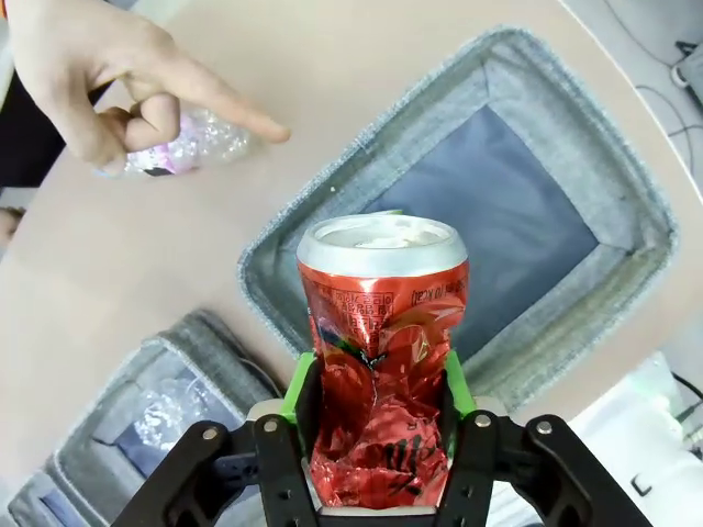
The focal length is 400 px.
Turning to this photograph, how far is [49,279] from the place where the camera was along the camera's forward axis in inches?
16.06

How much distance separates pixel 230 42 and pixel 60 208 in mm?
287

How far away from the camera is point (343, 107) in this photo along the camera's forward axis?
33.4cm

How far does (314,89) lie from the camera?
0.34m

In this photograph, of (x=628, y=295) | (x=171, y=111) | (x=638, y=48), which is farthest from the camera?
(x=638, y=48)

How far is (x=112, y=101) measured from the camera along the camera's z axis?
0.37 metres

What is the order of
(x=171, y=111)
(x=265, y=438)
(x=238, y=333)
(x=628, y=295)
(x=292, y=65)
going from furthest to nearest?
(x=238, y=333), (x=292, y=65), (x=628, y=295), (x=171, y=111), (x=265, y=438)

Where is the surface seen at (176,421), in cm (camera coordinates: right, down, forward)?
(-18.7, 15.5, 36.5)

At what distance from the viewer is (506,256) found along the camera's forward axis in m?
0.33

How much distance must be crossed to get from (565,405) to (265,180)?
359 mm

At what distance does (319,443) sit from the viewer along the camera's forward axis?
12.5cm

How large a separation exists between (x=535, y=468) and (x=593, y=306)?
0.802 ft

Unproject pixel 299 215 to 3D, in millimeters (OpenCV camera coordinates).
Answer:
(-43, -42, 297)

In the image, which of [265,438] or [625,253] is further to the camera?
[625,253]

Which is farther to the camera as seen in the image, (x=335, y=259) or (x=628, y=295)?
(x=628, y=295)

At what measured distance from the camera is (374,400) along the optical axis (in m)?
0.11

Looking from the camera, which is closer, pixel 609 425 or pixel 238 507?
pixel 238 507

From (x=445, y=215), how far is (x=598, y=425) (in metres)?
0.39

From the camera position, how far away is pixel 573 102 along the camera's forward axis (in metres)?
0.25

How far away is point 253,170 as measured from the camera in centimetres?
35.2

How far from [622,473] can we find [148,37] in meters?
0.59

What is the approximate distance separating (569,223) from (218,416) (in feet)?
1.27

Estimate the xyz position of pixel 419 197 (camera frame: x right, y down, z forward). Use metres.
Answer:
(0.052, -0.063, 0.329)
